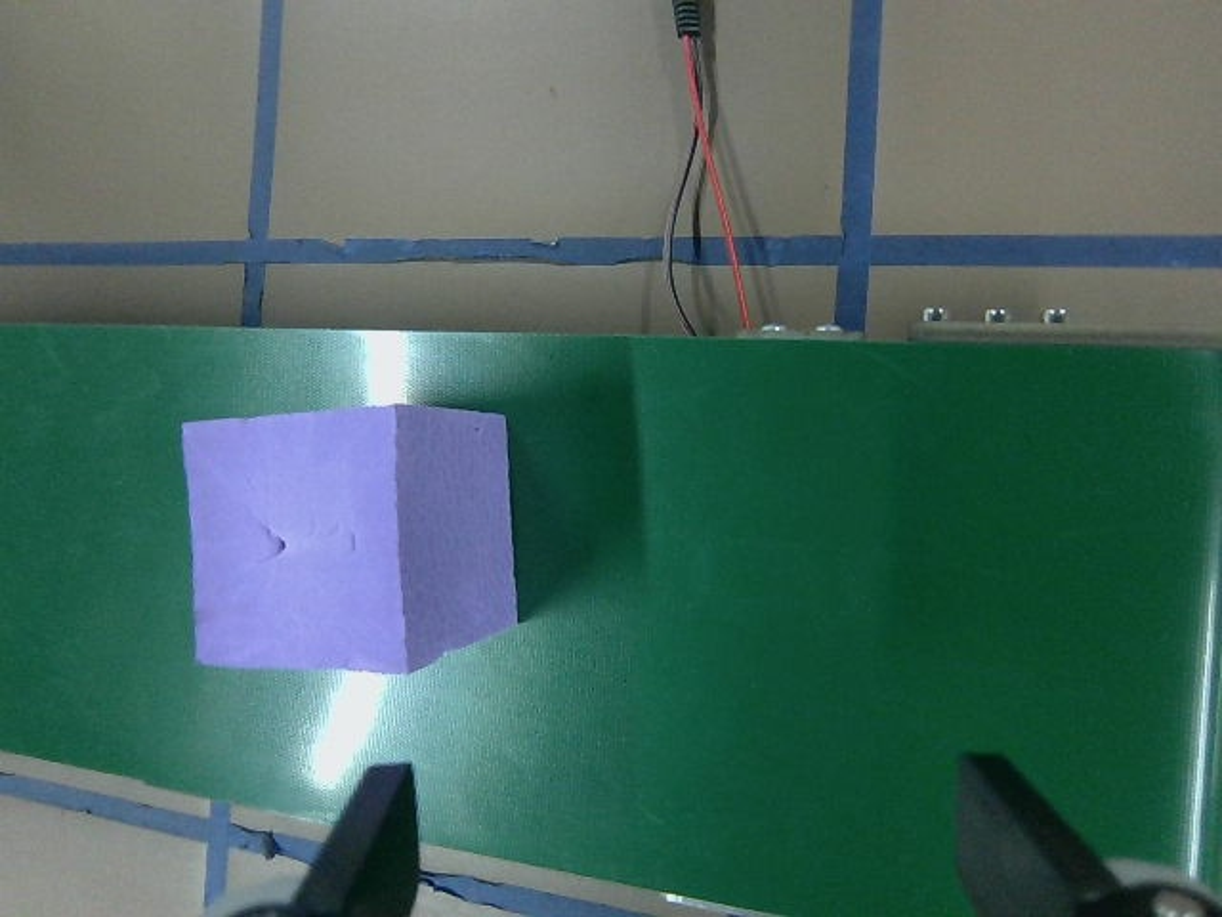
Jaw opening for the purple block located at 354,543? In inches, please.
About 3.1 inches across.
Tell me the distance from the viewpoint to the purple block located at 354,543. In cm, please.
The purple block located at 354,543 sits about 20.1 centimetres away.
